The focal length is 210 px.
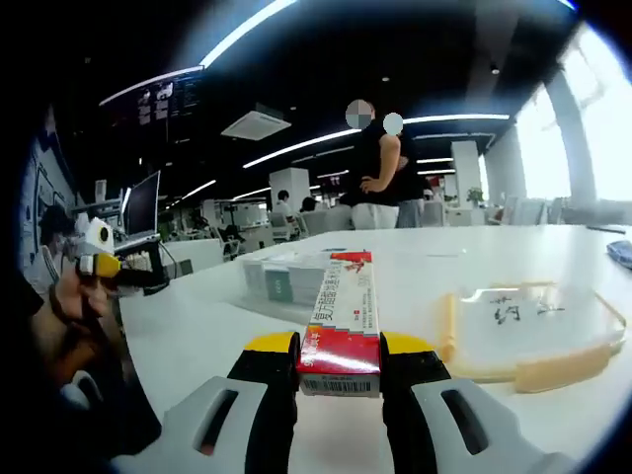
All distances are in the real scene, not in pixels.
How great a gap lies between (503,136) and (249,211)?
22.646 feet

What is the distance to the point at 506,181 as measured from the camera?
156.46 inches

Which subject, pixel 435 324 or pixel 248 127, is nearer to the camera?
pixel 435 324

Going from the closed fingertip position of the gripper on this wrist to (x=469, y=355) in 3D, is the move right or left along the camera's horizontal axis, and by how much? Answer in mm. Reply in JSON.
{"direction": "right", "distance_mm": 98}

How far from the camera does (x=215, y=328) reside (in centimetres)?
24.4

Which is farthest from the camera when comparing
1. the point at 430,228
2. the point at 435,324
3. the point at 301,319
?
the point at 430,228

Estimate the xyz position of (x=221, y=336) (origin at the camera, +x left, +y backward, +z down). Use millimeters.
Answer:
(153, -225, 126)

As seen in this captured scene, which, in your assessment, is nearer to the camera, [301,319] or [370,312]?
[370,312]

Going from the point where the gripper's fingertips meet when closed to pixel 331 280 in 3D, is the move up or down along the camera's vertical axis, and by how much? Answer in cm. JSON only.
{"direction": "up", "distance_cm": 2.4}

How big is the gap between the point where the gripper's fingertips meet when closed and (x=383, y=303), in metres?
0.178

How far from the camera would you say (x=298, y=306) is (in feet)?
1.018

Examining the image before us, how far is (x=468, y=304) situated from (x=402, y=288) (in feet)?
0.452

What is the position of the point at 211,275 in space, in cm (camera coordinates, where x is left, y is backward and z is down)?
(37.0, -53.2, 10.1)

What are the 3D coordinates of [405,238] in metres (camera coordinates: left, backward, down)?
(-0.273, -0.805, -0.010)

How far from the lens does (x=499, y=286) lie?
0.868ft

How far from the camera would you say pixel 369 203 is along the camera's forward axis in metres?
1.364

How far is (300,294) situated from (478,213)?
3.528m

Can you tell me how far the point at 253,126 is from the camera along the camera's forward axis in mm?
2918

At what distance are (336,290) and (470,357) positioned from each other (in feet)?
0.415

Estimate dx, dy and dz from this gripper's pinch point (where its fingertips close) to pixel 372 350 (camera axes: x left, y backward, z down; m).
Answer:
(-0.006, 0.037, -0.002)

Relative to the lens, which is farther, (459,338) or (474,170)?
(474,170)

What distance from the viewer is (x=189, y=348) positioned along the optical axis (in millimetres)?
189

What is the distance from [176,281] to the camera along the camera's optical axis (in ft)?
1.542

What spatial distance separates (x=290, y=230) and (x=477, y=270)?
10.861 ft

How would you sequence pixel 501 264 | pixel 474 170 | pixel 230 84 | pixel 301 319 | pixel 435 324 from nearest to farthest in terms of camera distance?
pixel 435 324 → pixel 301 319 → pixel 501 264 → pixel 230 84 → pixel 474 170

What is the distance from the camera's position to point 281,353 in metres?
0.080

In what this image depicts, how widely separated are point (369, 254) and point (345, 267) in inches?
1.34
